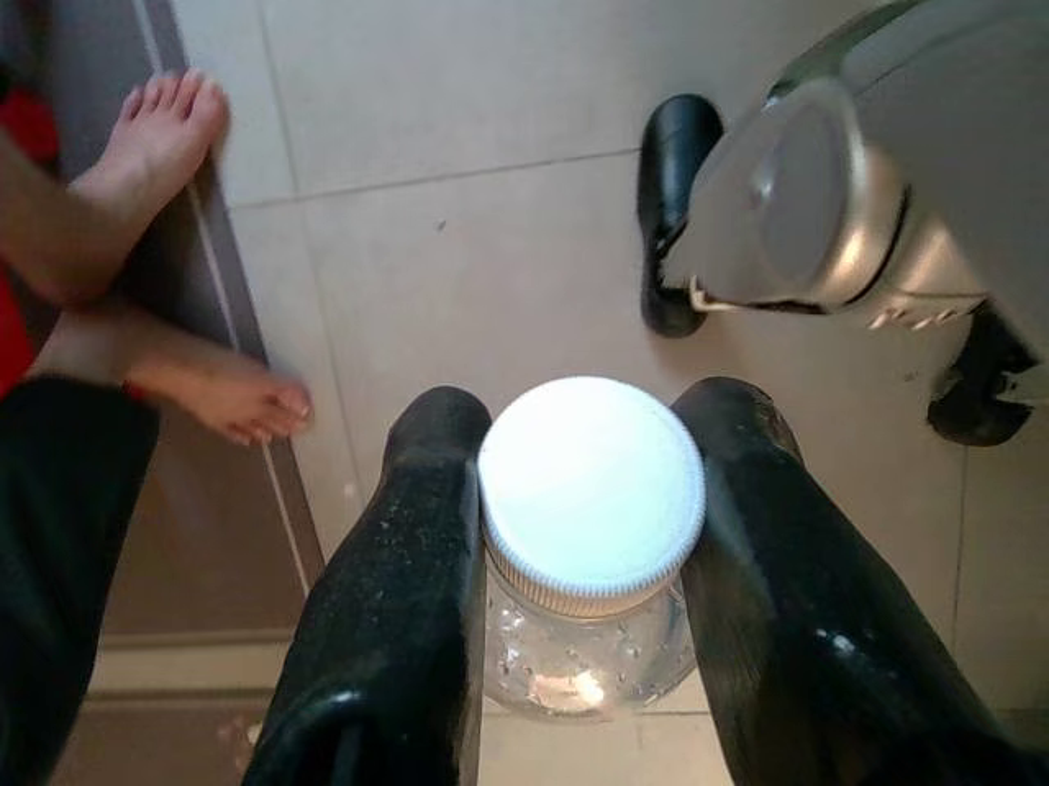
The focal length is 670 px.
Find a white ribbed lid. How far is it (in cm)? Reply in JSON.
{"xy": [592, 467], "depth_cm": 7.8}
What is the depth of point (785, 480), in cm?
7.1
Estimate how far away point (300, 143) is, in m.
0.610
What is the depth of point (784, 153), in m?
0.238
